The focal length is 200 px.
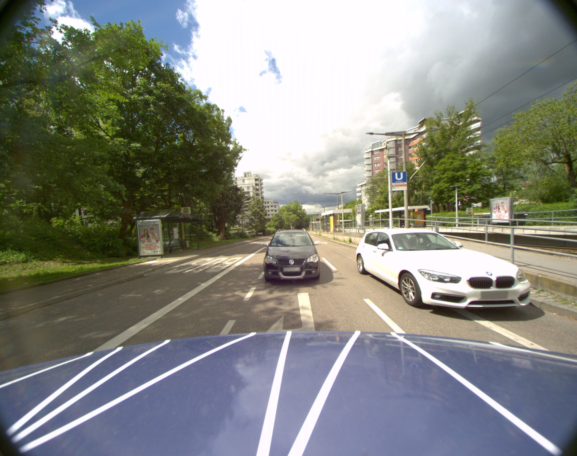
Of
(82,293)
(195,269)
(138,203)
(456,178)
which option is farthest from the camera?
(456,178)

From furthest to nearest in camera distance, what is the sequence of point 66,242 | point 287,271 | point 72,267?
1. point 66,242
2. point 72,267
3. point 287,271

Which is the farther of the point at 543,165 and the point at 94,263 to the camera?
the point at 543,165

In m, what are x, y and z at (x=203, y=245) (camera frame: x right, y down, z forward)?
(-9.13, 1.61, 21.42)

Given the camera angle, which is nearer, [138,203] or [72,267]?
[72,267]

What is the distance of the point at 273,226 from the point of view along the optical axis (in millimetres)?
73834

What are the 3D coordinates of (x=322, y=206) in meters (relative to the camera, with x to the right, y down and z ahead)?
(12.43, -9.10, 77.56)

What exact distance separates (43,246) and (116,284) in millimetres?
9483

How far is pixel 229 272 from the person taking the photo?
8.14 m

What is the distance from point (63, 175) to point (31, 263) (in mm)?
7101

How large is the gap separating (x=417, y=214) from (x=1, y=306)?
103 feet

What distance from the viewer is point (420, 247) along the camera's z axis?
5.38 m

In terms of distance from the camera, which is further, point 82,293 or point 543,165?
point 543,165

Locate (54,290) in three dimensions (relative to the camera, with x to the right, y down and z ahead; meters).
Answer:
(-6.91, 1.77, 5.96)

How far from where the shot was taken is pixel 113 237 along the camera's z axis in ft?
47.0

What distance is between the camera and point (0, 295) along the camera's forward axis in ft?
17.4

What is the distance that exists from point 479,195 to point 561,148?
45.1 ft

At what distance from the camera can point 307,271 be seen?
5.33 metres

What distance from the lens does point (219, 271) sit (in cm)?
827

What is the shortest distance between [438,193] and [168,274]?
161ft

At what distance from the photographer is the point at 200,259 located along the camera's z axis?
39.4 feet

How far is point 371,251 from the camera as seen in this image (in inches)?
224

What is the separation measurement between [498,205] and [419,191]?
32.8 m
